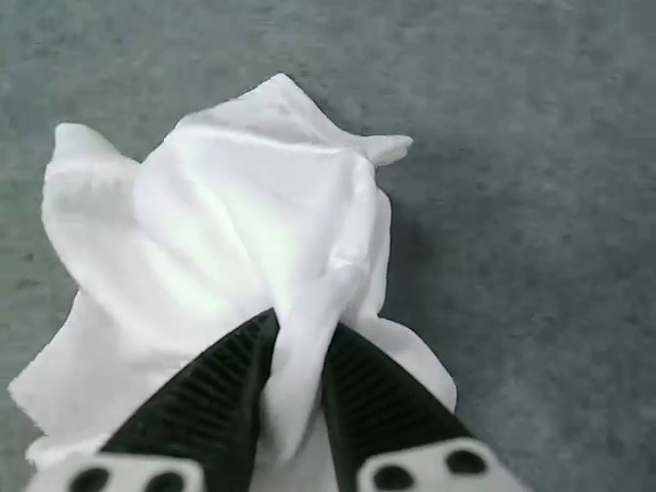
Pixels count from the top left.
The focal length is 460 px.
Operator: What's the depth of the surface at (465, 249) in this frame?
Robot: 0.229 meters
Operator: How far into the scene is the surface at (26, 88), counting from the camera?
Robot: 0.257 meters
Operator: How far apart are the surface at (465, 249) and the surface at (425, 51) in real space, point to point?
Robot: 0.101 meters
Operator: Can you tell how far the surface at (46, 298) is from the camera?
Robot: 0.252 meters
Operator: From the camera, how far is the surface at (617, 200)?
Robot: 0.221 meters
